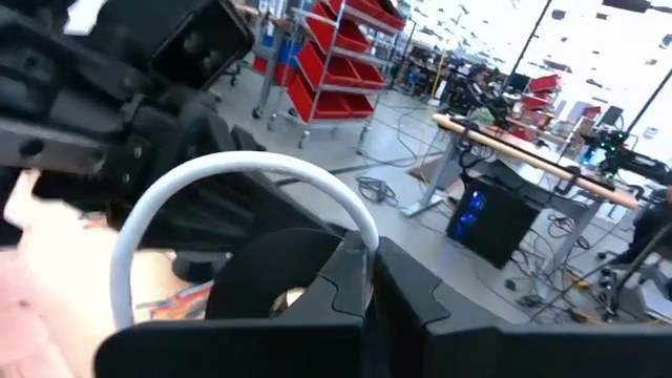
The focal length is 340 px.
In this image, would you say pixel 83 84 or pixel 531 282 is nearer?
pixel 83 84

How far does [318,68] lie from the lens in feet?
9.680

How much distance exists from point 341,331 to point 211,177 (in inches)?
4.56

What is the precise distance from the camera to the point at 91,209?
0.133 metres

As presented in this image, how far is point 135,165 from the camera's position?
120 mm

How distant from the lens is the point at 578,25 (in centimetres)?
373.0

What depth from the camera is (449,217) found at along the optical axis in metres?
2.782

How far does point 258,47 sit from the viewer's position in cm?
333.0

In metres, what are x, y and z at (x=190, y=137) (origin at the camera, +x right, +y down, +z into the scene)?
(-0.054, -0.020, 0.125)

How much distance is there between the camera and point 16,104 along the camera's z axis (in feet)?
0.306

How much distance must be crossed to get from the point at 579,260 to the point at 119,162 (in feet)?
10.234

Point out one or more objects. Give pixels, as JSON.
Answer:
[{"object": "white cord", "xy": [237, 161]}]

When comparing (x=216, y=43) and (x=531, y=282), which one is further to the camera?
(x=531, y=282)

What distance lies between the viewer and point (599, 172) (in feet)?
6.738

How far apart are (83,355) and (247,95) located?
13.183 feet

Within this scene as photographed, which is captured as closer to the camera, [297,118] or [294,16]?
[294,16]

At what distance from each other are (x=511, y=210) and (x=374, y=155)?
1.668m

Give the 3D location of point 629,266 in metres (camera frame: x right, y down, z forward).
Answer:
(1.985, 0.515, 2.286)
